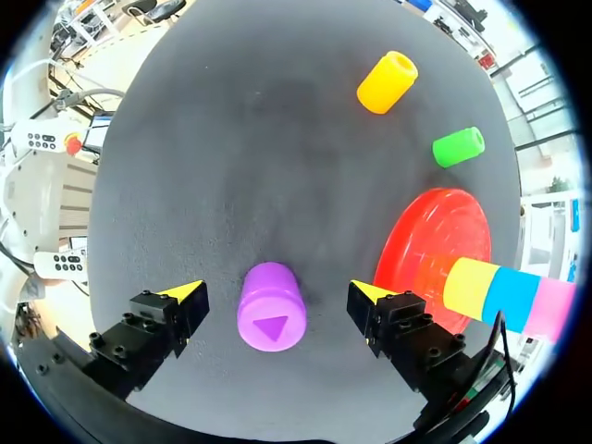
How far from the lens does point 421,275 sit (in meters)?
0.110

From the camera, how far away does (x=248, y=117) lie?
0.126m

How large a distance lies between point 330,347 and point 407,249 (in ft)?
0.315

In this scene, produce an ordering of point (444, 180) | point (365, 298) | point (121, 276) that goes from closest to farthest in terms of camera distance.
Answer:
point (365, 298) → point (121, 276) → point (444, 180)

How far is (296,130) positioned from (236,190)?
0.192 ft

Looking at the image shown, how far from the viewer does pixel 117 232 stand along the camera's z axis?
11.5 cm

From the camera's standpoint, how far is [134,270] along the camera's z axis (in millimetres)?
116

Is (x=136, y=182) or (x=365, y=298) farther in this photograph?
(x=136, y=182)

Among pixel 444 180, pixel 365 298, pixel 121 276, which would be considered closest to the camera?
pixel 365 298

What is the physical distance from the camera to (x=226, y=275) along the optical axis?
0.123m

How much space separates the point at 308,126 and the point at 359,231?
8.3cm

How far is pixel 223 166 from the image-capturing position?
0.124m

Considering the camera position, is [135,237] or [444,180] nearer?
[135,237]

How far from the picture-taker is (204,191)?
123 millimetres

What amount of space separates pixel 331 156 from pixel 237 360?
0.172m

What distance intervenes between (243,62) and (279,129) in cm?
7.7

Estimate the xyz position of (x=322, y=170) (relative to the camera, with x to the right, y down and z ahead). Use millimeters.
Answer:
(25, -31, 129)

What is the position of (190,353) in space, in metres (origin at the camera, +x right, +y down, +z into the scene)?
(-0.079, 0.114, 0.118)

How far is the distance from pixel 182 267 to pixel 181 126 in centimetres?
10.4

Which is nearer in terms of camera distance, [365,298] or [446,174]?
[365,298]

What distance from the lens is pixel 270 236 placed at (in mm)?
126

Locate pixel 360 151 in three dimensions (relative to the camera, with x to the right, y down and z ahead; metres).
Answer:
(0.056, -0.048, 0.132)

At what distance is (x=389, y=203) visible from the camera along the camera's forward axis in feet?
0.437
